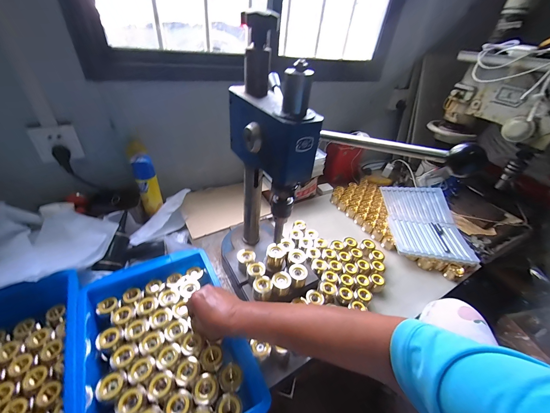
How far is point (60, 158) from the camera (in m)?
0.58
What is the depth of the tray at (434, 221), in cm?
81.5
